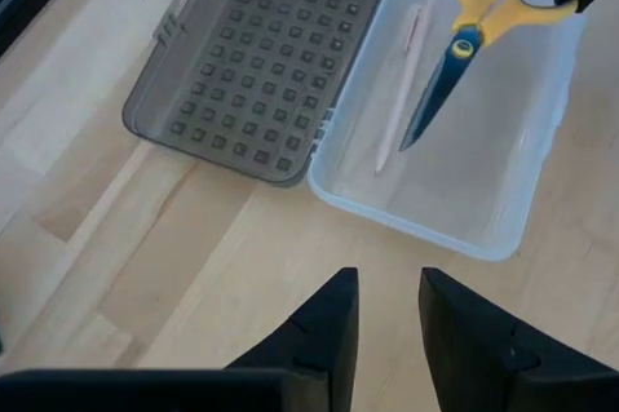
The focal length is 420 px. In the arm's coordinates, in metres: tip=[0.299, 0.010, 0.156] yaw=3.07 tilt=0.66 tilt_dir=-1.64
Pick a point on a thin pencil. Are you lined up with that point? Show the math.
Thin pencil: at (397, 106)
Where the gripper would land if lowered straight down: (367, 330)
Error right in the picture ≈ 0.025 m
Error up in the picture ≈ 0.156 m
Picture right, in the arm's axes = (cos(yaw), sin(yaw)) = (cos(3.07), sin(3.07)) = (-0.997, 0.072)
Picture up, in the arm's axes = (-sin(yaw), cos(yaw)) = (-0.072, -0.997)
Move = error right × picture right + error up × picture up = 0.025 × (-0.997, 0.072) + 0.156 × (-0.072, -0.997) = (-0.036, -0.154) m
New position = tip + move = (0.299, 0.010) + (-0.036, -0.154) = (0.263, -0.144) m
Distance to move = √((-0.036)² + (-0.154)²) = 0.158 m
Lined up (within 0.02 m)? 0.158 ≥ 0.02, so no
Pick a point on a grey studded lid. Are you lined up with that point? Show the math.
Grey studded lid: at (260, 74)
Where the gripper would land if lowered straight down: (367, 330)
Error right in the picture ≈ -0.077 m
Error up in the picture ≈ 0.186 m
Picture right, in the arm's axes = (cos(yaw), sin(yaw)) = (cos(3.07), sin(3.07)) = (-0.997, 0.072)
Picture up, in the arm's axes = (-sin(yaw), cos(yaw)) = (-0.072, -0.997)
Move = error right × picture right + error up × picture up = -0.077 × (-0.997, 0.072) + 0.186 × (-0.072, -0.997) = (0.063, -0.191) m
New position = tip + move = (0.299, 0.010) + (0.063, -0.191) = (0.362, -0.181) m
Distance to move = √(0.063² + (-0.191)²) = 0.201 m
Lined up (within 0.02 m)? 0.201 ≥ 0.02, so no
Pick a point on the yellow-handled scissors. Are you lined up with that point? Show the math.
Yellow-handled scissors: at (464, 43)
Where the gripper would land if lowered straight down: (367, 330)
Error right in the picture ≈ 0.055 m
Error up in the picture ≈ 0.152 m
Picture right, in the arm's axes = (cos(yaw), sin(yaw)) = (cos(3.07), sin(3.07)) = (-0.997, 0.072)
Picture up, in the arm's axes = (-sin(yaw), cos(yaw)) = (-0.072, -0.997)
Move = error right × picture right + error up × picture up = 0.055 × (-0.997, 0.072) + 0.152 × (-0.072, -0.997) = (-0.066, -0.148) m
New position = tip + move = (0.299, 0.010) + (-0.066, -0.148) = (0.233, -0.138) m
Distance to move = √((-0.066)² + (-0.148)²) = 0.162 m
Lined up (within 0.02 m)? 0.162 ≥ 0.02, so no
